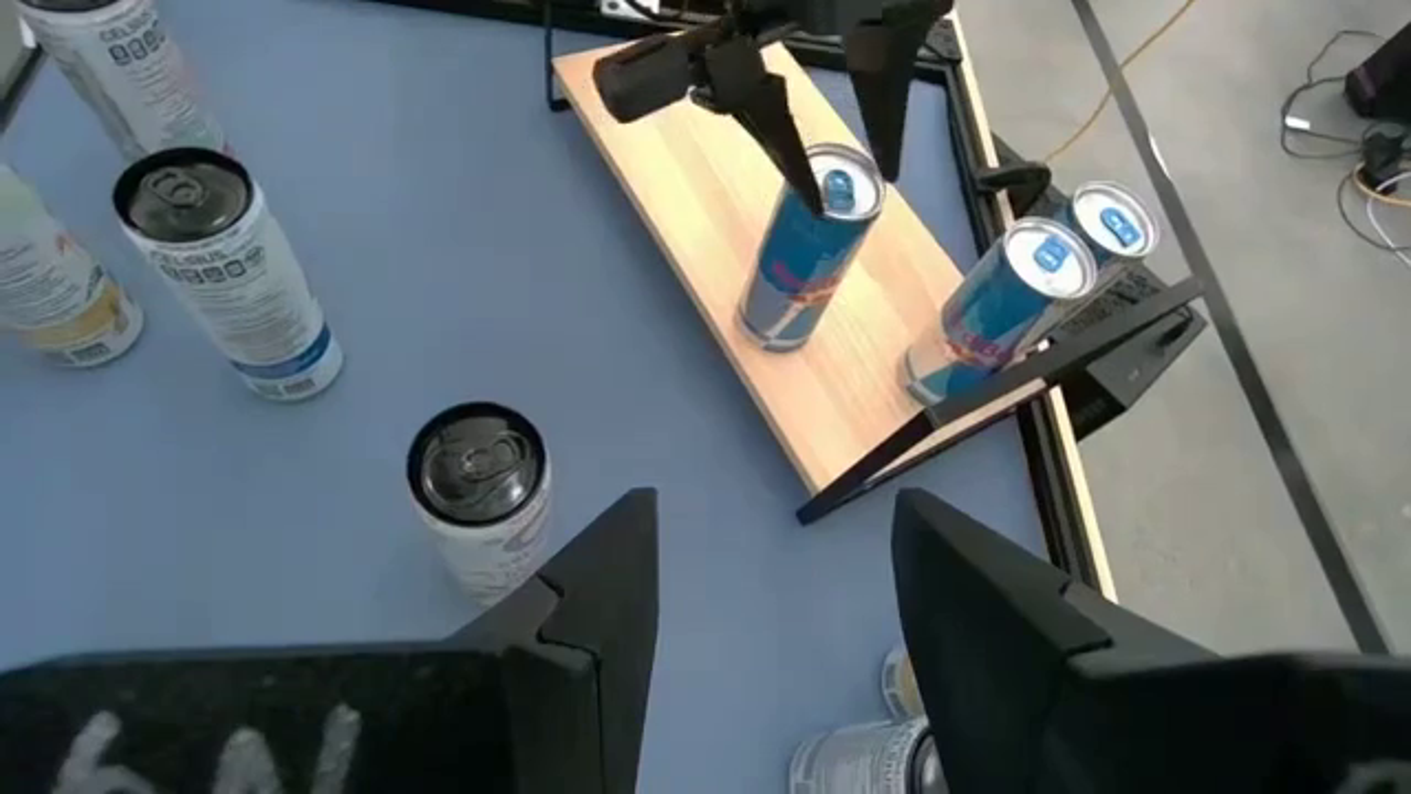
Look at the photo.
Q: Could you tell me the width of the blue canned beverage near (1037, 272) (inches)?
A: 1.8 in
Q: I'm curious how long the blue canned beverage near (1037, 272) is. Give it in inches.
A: 5.4 in
